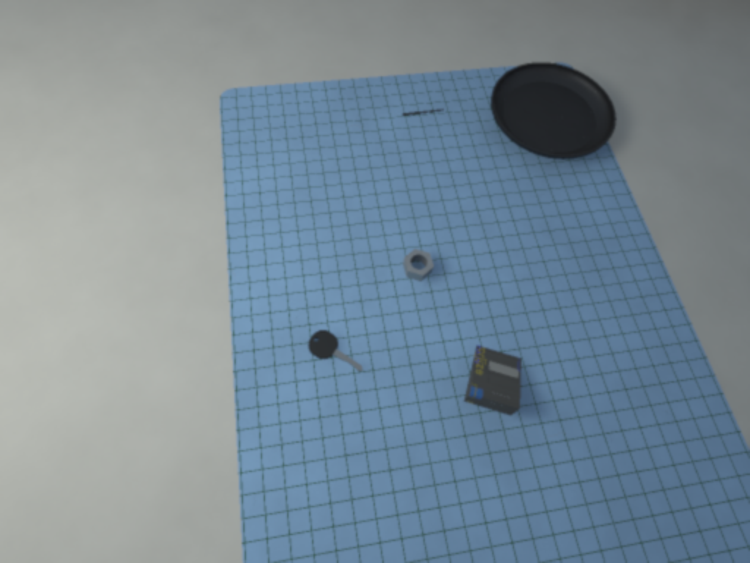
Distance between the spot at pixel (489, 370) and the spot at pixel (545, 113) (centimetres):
32.5
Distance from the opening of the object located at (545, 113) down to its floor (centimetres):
1.4
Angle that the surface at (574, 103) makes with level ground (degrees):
0
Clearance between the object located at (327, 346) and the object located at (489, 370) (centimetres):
9.2
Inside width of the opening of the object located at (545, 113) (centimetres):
13.7
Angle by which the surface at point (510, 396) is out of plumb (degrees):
65
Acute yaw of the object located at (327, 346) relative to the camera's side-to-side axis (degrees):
33
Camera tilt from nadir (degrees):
27
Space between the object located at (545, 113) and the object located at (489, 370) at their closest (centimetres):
22.8
